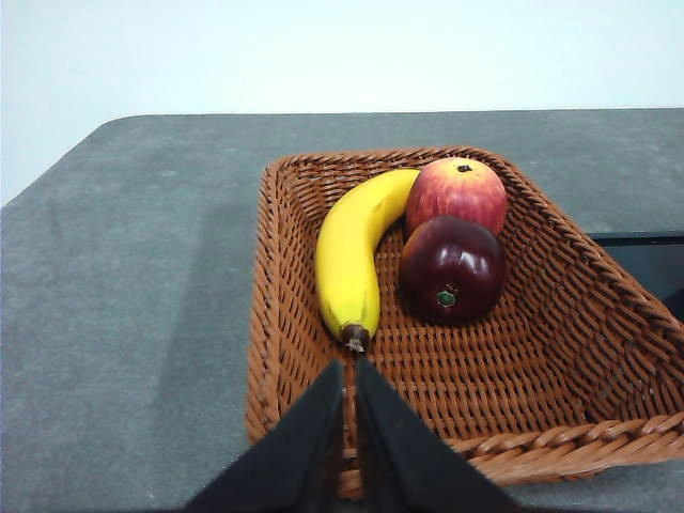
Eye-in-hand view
[request] how far is point (465,217) from point (627,234) in real life
[reply] Somewhere around 0.188m.
[request] how far is point (398,140) from point (439,390) in real life
[reply] Somewhere around 0.428m.
[request] how far is point (251,162) from point (254,205) in real life
[reply] Somewhere around 0.110m.
